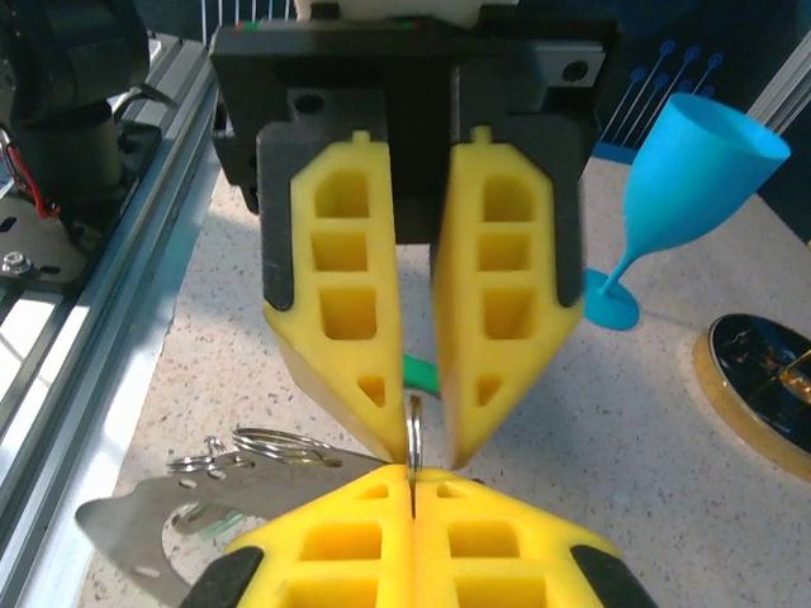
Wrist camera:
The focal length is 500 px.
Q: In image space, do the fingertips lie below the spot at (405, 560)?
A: No
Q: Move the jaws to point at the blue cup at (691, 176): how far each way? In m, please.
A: 0.179 meters to the right, 0.009 meters up
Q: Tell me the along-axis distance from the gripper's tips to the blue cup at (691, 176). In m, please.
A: About 0.252 meters
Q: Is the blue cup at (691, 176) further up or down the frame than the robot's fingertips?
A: Up
